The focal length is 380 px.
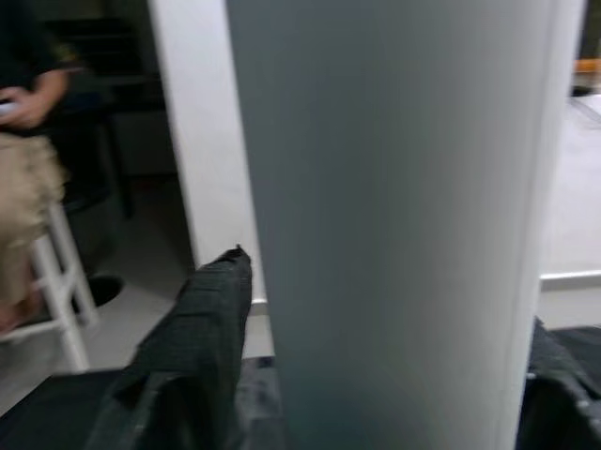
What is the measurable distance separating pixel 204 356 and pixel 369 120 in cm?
4.7

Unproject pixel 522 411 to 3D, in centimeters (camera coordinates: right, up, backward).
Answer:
(3.6, -3.2, -6.4)

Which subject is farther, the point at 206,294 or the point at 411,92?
the point at 206,294

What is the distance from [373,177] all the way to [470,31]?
0.021 meters

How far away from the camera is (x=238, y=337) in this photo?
77 millimetres

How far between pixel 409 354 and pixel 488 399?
1.5cm

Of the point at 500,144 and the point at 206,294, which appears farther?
the point at 206,294

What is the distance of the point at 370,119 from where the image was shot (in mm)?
49

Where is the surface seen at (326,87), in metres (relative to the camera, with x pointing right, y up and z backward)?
(0.003, 0.017, -0.049)

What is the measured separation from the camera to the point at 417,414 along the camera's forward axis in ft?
0.199

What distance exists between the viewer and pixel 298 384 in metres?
0.067

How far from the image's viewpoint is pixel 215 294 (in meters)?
0.076

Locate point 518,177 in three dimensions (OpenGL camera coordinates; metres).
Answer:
(0.030, 0.006, -0.053)

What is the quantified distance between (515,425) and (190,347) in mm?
56

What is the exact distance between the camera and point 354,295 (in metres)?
0.058

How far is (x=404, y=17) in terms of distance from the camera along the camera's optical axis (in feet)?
0.149

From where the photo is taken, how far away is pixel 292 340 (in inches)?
2.52

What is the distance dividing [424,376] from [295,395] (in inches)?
0.93

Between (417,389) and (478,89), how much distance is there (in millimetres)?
45

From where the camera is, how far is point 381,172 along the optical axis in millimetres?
51
